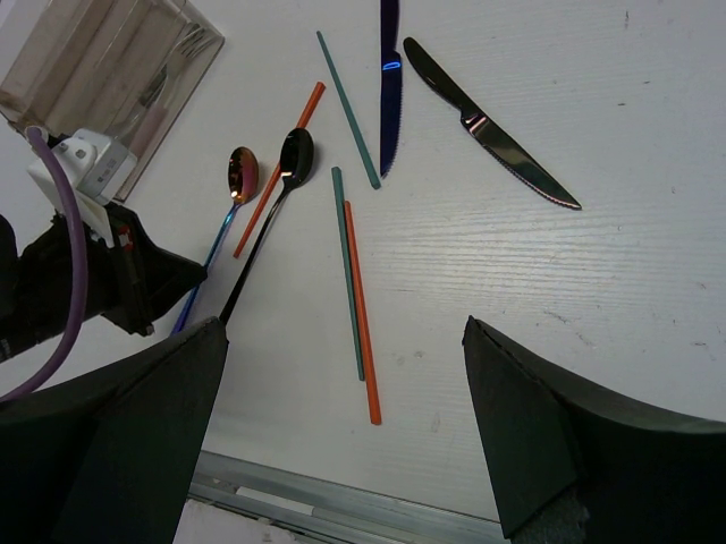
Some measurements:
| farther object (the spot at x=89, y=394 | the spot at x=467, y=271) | spot at x=467, y=271 |
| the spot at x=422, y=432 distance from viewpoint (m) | 0.327 |
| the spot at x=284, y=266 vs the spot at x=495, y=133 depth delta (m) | 0.064 |
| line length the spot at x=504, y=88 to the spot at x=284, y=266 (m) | 0.238 |
